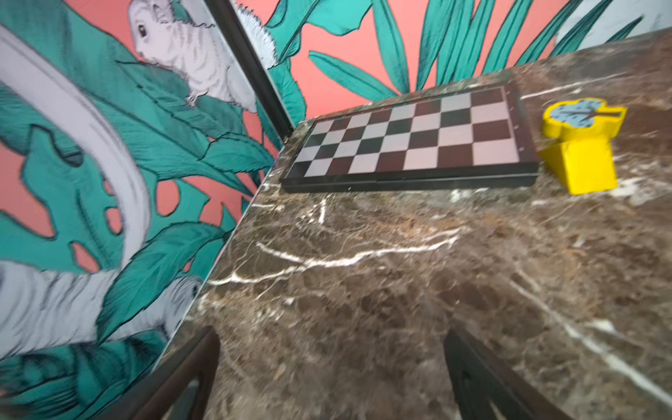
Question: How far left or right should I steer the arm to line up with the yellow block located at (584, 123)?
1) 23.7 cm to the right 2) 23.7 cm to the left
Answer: 1

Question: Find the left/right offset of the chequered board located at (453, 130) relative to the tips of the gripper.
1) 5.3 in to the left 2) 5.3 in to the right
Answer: 2

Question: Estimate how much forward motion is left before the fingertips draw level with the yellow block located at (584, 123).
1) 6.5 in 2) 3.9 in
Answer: 1

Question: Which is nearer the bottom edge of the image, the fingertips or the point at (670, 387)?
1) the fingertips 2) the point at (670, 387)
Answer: 2

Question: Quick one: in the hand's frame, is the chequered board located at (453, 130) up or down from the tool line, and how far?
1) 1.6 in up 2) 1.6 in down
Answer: 1

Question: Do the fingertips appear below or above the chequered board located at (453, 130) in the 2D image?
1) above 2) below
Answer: 2

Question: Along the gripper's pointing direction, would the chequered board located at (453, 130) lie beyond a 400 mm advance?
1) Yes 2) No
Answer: 2

